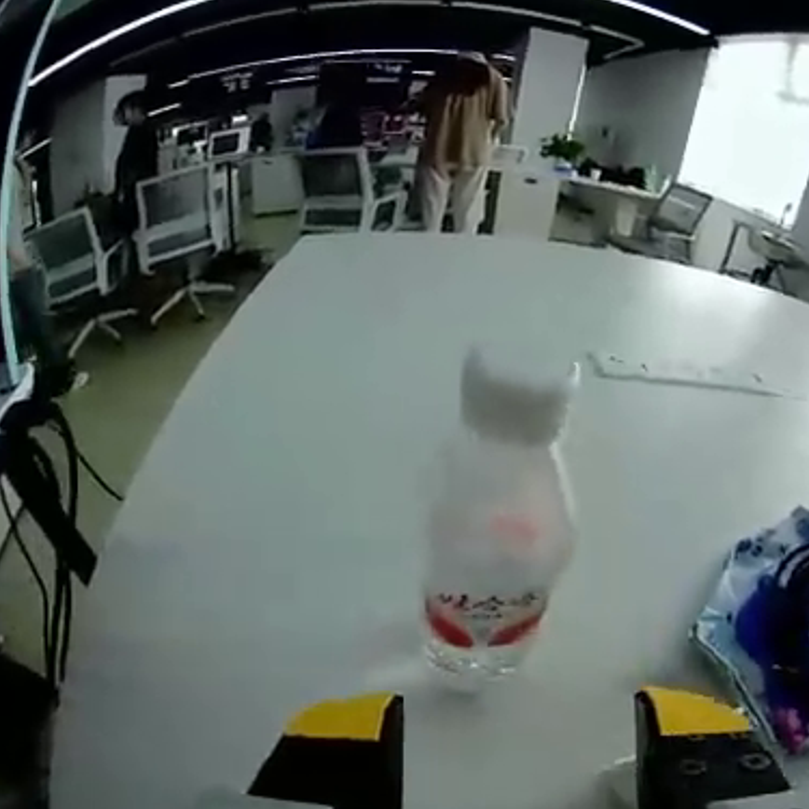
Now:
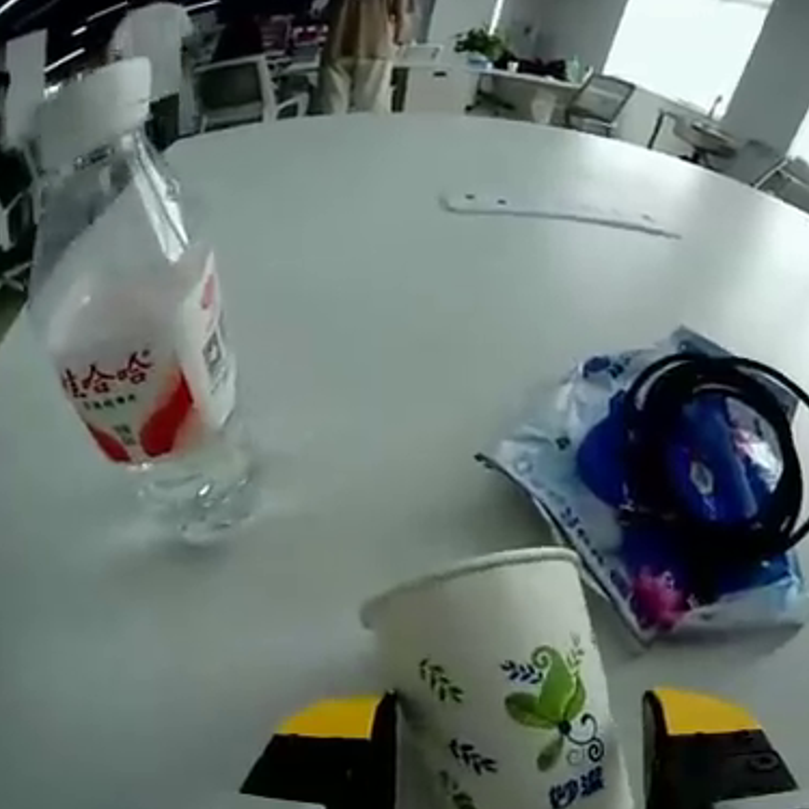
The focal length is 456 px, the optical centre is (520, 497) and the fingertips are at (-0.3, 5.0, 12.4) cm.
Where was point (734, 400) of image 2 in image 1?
out of view
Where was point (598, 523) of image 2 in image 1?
[752, 676]
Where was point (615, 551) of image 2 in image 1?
[762, 695]
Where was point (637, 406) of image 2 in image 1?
[780, 588]
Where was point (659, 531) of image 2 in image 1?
[787, 680]
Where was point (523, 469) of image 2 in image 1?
[713, 643]
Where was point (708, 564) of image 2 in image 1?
out of view
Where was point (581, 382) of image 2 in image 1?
[734, 564]
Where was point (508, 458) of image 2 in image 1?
[704, 636]
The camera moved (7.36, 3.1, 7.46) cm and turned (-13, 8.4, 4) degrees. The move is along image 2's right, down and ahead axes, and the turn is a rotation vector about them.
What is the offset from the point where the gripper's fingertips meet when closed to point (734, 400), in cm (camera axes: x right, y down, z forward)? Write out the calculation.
In image 1: out of view, so can't triangulate
Estimated depth ≈ 21.4 cm
Right of the camera ≈ 11.1 cm
Down from the camera ≈ -5.0 cm
From the fingertips = (right, down, depth) − fingertips = (11.1, -5.0, 21.4) − (-0.3, 5.0, 12.4) = (11.4, -10.0, 9.0) cm
Between the fingers? no
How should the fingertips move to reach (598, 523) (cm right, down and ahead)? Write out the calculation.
In image 1: (752, 676)
Lens distortion: too large to triangulate
Estimated depth ≈ 19.5 cm
Right of the camera = (x − centre x) × depth / focal length = (598 − 520) × 19.5 / 456 = 3.3 cm
Down from the camera = (y − centre y) × depth / focal length = (523 − 497) × 19.5 / 456 = 1.1 cm
From the fingertips = (right, down, depth) − fingertips = (3.3, 1.1, 19.5) − (-0.3, 5.0, 12.4) = (3.6, -3.9, 7.1) cm
Between the fingers? no
